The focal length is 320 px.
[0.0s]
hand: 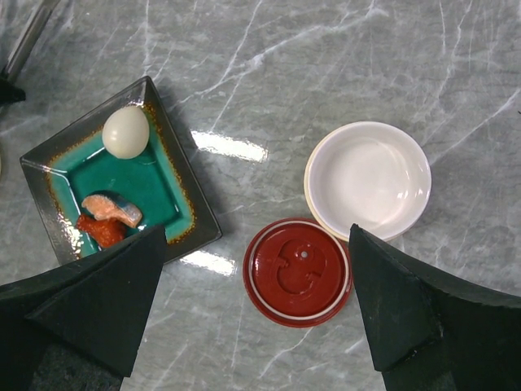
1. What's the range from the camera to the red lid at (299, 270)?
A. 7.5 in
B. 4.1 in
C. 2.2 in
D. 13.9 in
D. 13.9 in
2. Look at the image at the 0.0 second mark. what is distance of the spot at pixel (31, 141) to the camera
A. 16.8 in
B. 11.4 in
A. 16.8 in
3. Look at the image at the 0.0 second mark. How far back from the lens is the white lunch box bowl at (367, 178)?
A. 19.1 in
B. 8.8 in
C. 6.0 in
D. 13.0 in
D. 13.0 in
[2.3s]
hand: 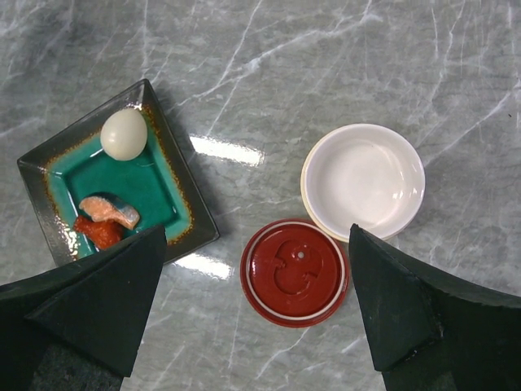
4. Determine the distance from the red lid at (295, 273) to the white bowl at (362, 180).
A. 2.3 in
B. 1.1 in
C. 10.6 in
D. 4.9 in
D. 4.9 in
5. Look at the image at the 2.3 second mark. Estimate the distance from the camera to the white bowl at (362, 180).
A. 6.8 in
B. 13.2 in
B. 13.2 in
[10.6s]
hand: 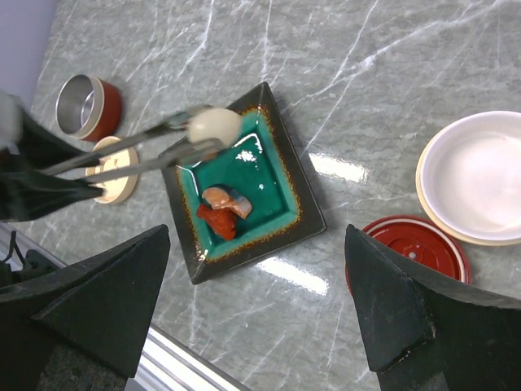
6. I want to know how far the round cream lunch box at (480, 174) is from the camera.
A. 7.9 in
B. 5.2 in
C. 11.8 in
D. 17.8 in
C. 11.8 in
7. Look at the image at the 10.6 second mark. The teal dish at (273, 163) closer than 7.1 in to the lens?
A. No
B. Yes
A. No
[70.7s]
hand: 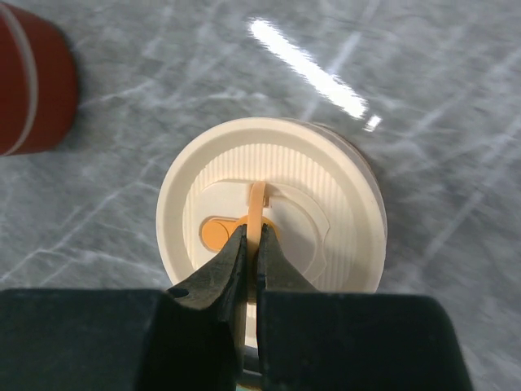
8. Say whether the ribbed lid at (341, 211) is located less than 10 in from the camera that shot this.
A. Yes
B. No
A. Yes
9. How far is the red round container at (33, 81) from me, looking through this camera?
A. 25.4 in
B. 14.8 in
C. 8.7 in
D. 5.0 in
C. 8.7 in
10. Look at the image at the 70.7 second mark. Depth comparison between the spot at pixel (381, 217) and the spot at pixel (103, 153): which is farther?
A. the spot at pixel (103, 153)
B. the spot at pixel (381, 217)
A. the spot at pixel (103, 153)
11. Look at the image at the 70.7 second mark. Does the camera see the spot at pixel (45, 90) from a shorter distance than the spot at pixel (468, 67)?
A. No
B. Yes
A. No
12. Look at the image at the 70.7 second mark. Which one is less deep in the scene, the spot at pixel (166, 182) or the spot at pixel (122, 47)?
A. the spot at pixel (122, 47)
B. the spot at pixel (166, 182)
B. the spot at pixel (166, 182)
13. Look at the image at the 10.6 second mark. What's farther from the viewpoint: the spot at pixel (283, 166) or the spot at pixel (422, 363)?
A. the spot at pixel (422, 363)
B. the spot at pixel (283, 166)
B. the spot at pixel (283, 166)
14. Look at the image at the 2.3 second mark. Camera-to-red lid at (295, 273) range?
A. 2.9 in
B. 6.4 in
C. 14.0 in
C. 14.0 in
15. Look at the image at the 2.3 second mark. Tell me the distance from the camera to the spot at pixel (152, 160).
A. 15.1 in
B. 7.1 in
A. 15.1 in
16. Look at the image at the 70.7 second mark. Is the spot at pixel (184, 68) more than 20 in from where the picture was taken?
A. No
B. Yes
A. No
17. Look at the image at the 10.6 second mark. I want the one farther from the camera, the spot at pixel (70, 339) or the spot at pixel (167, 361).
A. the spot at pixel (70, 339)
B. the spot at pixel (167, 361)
B. the spot at pixel (167, 361)
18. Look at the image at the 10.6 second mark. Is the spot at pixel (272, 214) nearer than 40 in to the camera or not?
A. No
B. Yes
B. Yes
